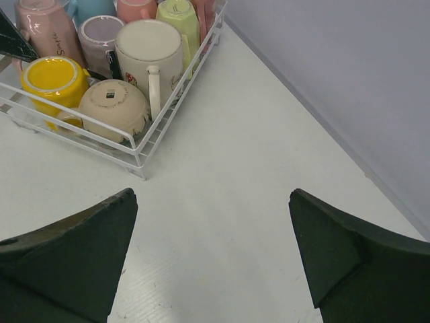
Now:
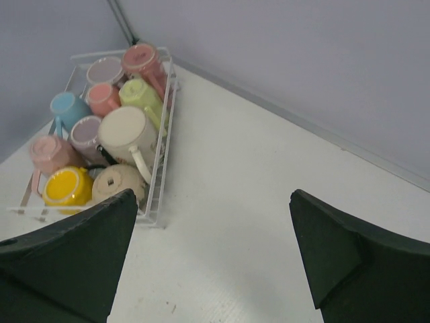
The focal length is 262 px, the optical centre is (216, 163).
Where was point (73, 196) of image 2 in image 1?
[59, 93]
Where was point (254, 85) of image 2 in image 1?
[300, 73]
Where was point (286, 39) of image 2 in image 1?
[369, 28]
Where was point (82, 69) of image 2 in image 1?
out of view
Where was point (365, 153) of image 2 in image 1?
[389, 188]
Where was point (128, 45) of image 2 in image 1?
out of view
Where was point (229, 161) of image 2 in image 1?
[244, 138]
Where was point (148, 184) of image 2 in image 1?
[151, 121]
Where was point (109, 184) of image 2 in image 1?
[107, 96]
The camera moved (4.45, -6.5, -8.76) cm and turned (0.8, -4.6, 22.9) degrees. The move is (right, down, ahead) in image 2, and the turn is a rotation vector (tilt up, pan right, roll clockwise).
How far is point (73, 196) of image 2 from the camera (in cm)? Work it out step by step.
Same point in image 1: (59, 93)
Lens distortion: small
Without the rotation = (59, 93) rotated by (-0.8, 4.6, -22.9) degrees = (73, 159)
Parallax in y = 159 - 196 = -37 px
Pixels from centre = 159 - 163 = -4 px
Depth = (focal length * move down - pixels from centre * move ahead) / parallax = (262 * (-6.5) - (-4) * (-8.76)) / (-37) = (-1703 - 35.04) / (-37) = -1738.04 / (-37) = 47.0 cm
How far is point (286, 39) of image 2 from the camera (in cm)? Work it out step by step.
Same point in image 1: (369, 28)
Lens distortion: small
Without the rotation = (369, 28) rotated by (-0.8, 4.6, -22.9) degrees = (329, -28)
Parallax in y = -28 - 39 = -67 px
Pixels from centre = -28 - 163 = -191 px
Depth = (focal length * move down - pixels from centre * move ahead) / parallax = (262 * (-6.5) - (-191) * (-8.76)) / (-67) = (-1703 - 1673.16) / (-67) = -3376.16 / (-67) = 50.4 cm
